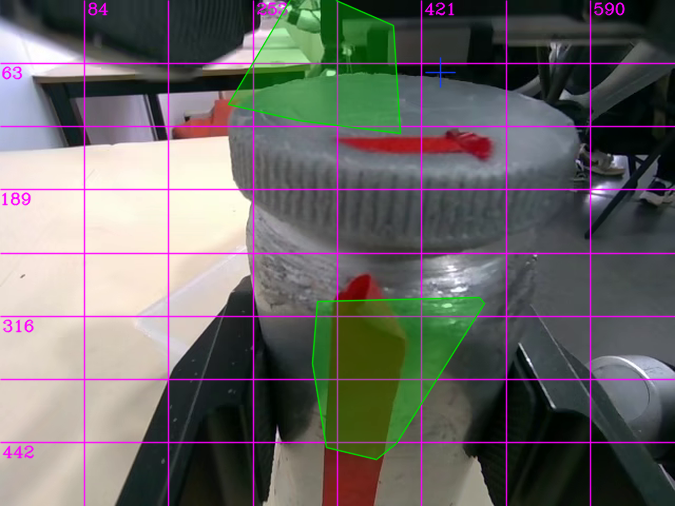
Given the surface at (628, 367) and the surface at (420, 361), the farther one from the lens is the surface at (628, 367).
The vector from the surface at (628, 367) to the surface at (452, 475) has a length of 33.3 cm.
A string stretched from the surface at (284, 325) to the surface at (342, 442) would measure 2.0 cm.
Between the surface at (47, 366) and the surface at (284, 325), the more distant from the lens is the surface at (47, 366).
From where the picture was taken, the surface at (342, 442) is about 6.3 cm away.
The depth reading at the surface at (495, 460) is 7.0 cm.
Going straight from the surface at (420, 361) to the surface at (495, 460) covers 2.9 cm.
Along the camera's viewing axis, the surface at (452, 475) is 7.2 cm out.
